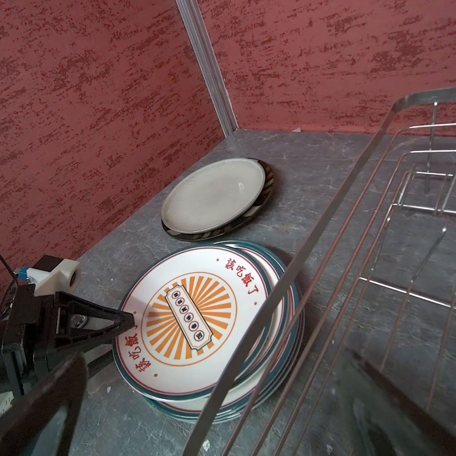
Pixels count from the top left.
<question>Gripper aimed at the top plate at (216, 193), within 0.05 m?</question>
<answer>no</answer>
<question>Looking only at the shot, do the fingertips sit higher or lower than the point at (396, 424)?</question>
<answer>In the shot, the fingertips appear higher than the point at (396, 424).</answer>
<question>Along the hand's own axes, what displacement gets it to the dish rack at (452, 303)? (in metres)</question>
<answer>The gripper should go 0.221 m right, 0.077 m down and 0.111 m forward.</answer>
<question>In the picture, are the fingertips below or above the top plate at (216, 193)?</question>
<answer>The fingertips appear below the top plate at (216, 193) in the picture.</answer>
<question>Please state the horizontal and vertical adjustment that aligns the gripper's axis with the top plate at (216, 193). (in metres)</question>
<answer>The in-plane displacement from the gripper axis to the top plate at (216, 193) amounts to 0.021 m right and 0.091 m down.</answer>
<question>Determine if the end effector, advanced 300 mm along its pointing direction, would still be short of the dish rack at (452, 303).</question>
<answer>no</answer>
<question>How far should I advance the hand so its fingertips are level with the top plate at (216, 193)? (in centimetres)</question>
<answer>40.3 cm more.</answer>
